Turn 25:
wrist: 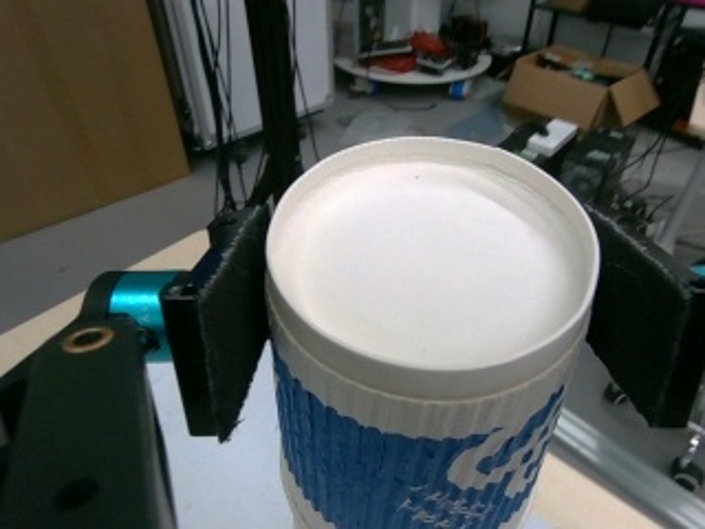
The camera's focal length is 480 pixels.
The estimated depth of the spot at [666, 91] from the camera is 7.4 feet.
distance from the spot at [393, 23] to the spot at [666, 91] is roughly 5.0 feet
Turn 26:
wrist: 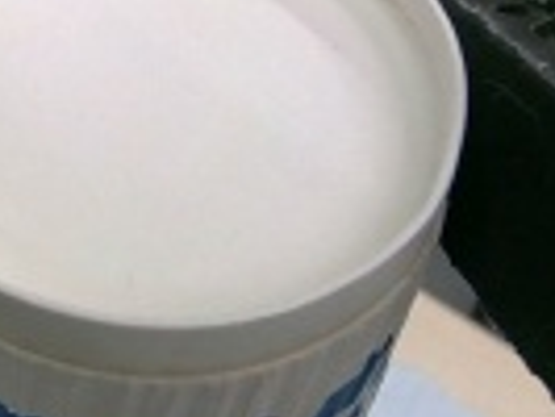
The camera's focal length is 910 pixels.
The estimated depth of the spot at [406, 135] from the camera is 0.3 feet.
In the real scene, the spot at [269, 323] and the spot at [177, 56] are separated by 0.1 feet, point to point.
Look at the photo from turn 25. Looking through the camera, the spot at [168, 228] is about 6.0 feet away.
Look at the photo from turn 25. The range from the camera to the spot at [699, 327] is 0.2 feet.
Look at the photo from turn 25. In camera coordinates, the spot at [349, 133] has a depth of 7.9 feet.
